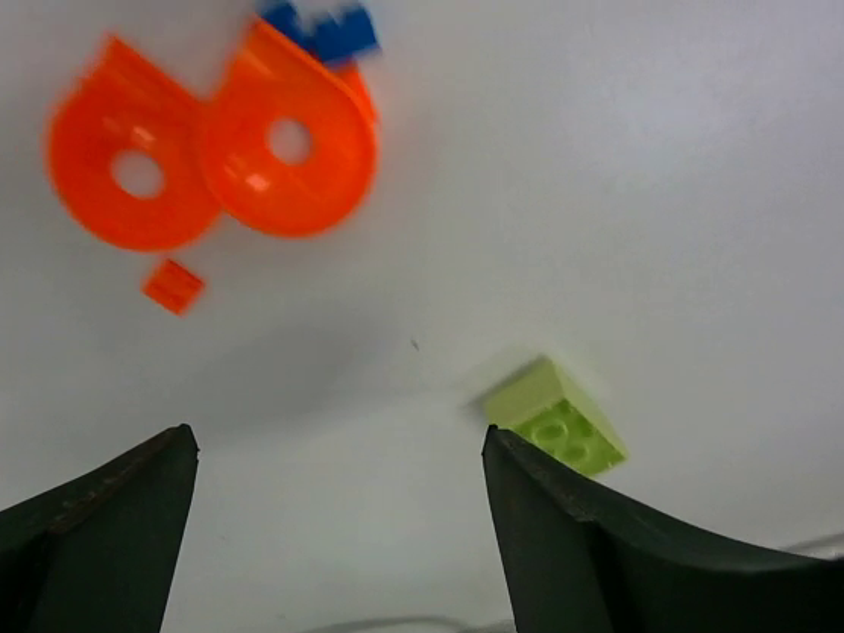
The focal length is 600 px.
1. How far should you strafe to line up with the blue brick near [321, 29]? Reply in plain English.
The lateral move that lines the hand up with the blue brick near [321, 29] is 4 millimeters to the left.
2. Would the tiny orange brick near [173, 283] remain out ahead of the end effector after it moves 100 millimeters forward?
No
3. Sideways distance, fingertips to the lime green brick near [557, 416]? Reply in plain English.
The sideways correction needed to align the end effector with the lime green brick near [557, 416] is 77 millimeters to the right.
